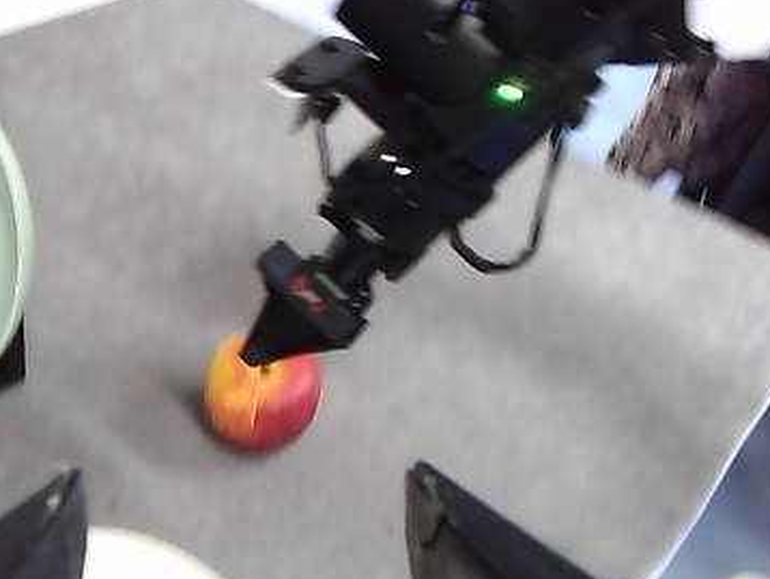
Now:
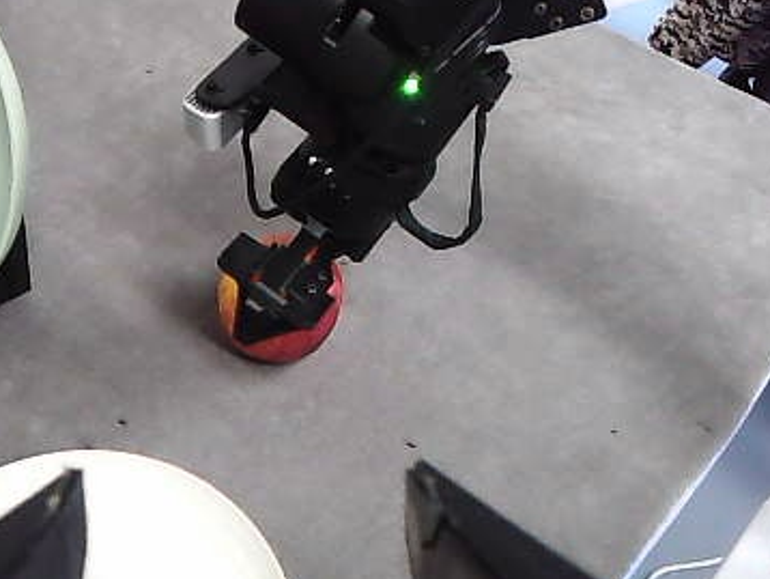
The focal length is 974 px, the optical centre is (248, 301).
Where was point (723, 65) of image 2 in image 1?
[677, 180]
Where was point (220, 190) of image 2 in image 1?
[205, 290]
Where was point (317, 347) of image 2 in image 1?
[300, 435]
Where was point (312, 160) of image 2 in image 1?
moved
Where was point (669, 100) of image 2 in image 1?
[624, 214]
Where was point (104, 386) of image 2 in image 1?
[95, 472]
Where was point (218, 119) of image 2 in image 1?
moved
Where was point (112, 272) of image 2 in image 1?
[104, 364]
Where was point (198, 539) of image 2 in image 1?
out of view
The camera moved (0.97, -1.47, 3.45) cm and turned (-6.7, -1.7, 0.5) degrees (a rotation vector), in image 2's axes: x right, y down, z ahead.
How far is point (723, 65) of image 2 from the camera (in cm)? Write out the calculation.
Same point in image 1: (677, 180)
Lens distortion: small
Without the rotation = (677, 180) rotated by (6.7, 1.7, -0.5) degrees = (720, 56)
Shift in y = 56 - 65 = -9 px, too small to triangulate
Depth ≈ 154.5 cm
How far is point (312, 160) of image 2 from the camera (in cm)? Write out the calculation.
Same point in image 1: it moved, so can't triangulate
Depth ≈ 47.2 cm
